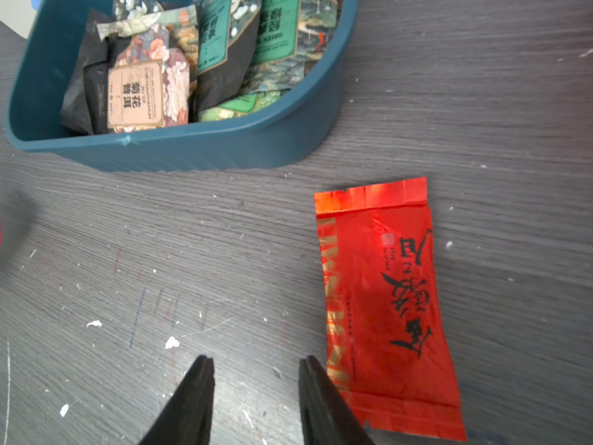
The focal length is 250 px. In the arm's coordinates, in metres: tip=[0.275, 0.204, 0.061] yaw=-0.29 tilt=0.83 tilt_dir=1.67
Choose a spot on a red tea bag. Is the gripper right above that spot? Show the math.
Red tea bag: pixel (390, 369)
Going straight down, the gripper lands at: (296, 347)
Gap right in the image ≈ 0.045 m
Gap up in the image ≈ -0.004 m
Image right, in the arm's axes = (cos(yaw), sin(yaw)) = (cos(-0.29), sin(-0.29)) = (0.958, -0.286)
Image up, in the arm's axes = (-sin(yaw), cos(yaw)) = (0.286, 0.958)
Move = gap right * image right + gap up * image up = 0.045 * (0.958, -0.286) + (-0.004) * (0.286, 0.958) = (0.042, -0.017) m
New position = tip + move = (0.275, 0.204) + (0.042, -0.017) = (0.317, 0.187) m
Length of the move = sqrt(0.042^2 + (-0.017)^2) = 0.045 m
Lined up (within 0.02 m)? 0.045 >= 0.02, so no
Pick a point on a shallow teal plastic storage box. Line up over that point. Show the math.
Shallow teal plastic storage box: pixel (269, 138)
Going straight down, the gripper lands at: (296, 347)
Gap right in the image ≈ 0.004 m
Gap up in the image ≈ 0.091 m
Image right, in the arm's axes = (cos(yaw), sin(yaw)) = (cos(-0.29), sin(-0.29)) = (0.958, -0.286)
Image up, in the arm's axes = (-sin(yaw), cos(yaw)) = (0.286, 0.958)
Move = gap right * image right + gap up * image up = 0.004 * (0.958, -0.286) + 0.091 * (0.286, 0.958) = (0.030, 0.086) m
New position = tip + move = (0.275, 0.204) + (0.030, 0.086) = (0.305, 0.290) m
Length of the move = sqrt(0.030^2 + 0.086^2) = 0.091 m
Lined up before moving (within 0.02 m)? 0.091 >= 0.02, so no
